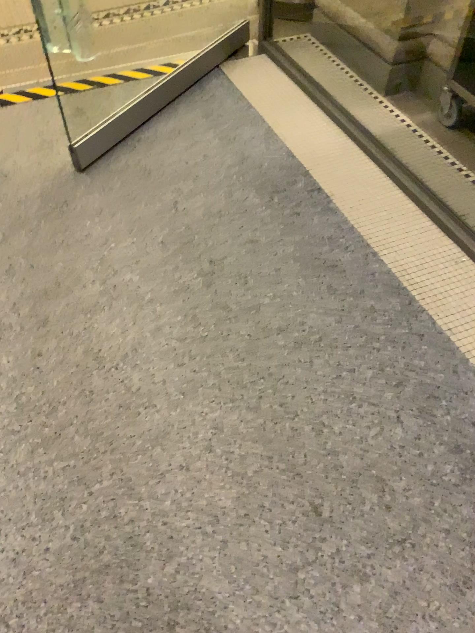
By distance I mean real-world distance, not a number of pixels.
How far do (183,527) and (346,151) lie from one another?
1.60 meters

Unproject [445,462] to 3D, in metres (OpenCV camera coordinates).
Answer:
(0.51, 0.37, 1.28)

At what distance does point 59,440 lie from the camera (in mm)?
1318

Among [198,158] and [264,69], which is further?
[264,69]

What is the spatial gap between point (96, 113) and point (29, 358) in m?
1.31

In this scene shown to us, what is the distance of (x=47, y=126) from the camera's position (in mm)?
2270

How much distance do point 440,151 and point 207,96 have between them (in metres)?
1.06

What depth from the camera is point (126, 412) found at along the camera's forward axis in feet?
4.49

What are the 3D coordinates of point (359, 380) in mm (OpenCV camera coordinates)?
(335, 194, 1434)

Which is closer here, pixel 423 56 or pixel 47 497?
pixel 47 497

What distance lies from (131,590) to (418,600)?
0.60m

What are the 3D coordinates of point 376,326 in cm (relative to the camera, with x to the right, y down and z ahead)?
(41, 5, 155)

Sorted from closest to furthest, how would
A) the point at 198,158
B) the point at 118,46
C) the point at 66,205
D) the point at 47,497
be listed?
the point at 47,497 < the point at 66,205 < the point at 198,158 < the point at 118,46

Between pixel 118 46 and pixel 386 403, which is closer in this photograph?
pixel 386 403

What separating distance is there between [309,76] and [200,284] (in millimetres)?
1467

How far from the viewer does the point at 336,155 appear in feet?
6.96

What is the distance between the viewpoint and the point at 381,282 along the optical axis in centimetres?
167

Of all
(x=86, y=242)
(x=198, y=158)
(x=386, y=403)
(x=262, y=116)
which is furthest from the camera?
(x=262, y=116)

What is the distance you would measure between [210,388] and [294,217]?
0.76 metres

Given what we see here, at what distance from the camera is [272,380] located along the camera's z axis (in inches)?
56.6

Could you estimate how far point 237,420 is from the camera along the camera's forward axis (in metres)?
1.36

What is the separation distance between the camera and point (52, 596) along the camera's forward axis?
1.10m

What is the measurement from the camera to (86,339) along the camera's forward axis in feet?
5.00
